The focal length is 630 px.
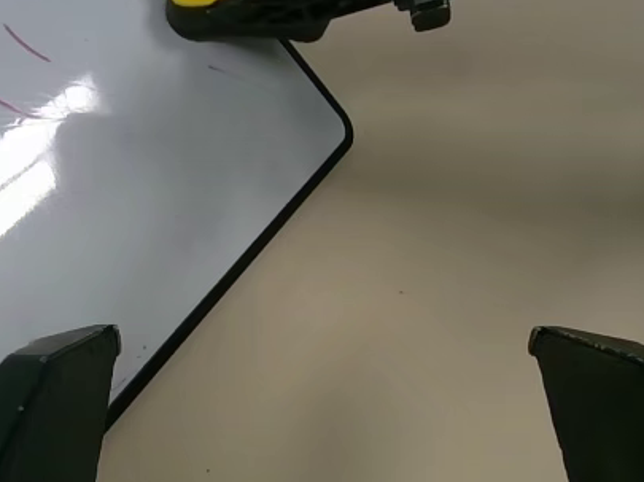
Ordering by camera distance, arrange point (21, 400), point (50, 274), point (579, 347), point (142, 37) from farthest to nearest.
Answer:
point (142, 37) > point (50, 274) > point (579, 347) > point (21, 400)

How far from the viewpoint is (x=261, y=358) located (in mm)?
213

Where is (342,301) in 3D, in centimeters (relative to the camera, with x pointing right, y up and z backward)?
(0.7, -2.3, -23.5)

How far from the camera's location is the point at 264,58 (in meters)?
0.272

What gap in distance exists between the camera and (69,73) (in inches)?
8.27

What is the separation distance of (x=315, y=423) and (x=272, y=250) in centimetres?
7.6

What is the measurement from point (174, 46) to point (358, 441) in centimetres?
16.0

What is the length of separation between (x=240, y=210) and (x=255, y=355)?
0.188ft

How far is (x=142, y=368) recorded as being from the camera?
0.629ft

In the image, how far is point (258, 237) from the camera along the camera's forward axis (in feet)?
0.790

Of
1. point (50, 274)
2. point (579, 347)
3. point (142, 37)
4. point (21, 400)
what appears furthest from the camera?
point (142, 37)

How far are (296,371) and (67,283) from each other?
80 mm

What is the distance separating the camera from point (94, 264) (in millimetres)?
193

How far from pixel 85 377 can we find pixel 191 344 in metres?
0.130

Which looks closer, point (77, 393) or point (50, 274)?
point (77, 393)

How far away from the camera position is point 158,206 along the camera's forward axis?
21.5cm

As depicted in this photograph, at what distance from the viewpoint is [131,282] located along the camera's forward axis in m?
0.199

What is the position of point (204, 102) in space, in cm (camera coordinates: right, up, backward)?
(-4.5, 5.3, -24.3)

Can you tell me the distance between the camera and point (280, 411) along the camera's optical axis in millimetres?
200

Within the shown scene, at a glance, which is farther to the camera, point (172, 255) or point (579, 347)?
point (172, 255)

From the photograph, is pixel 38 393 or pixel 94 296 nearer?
pixel 38 393

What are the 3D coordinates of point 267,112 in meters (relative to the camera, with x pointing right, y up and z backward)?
(-0.023, 0.053, -0.264)
